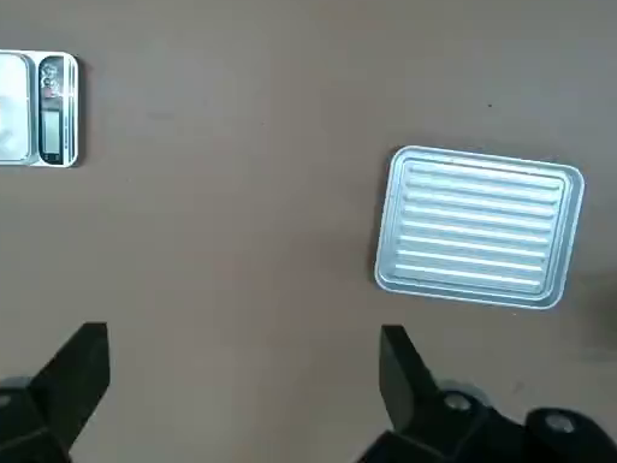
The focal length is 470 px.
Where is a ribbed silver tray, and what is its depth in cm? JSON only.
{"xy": [478, 229], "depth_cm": 62.8}
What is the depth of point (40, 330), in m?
0.66
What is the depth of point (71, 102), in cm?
60.9
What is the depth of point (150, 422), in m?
0.67
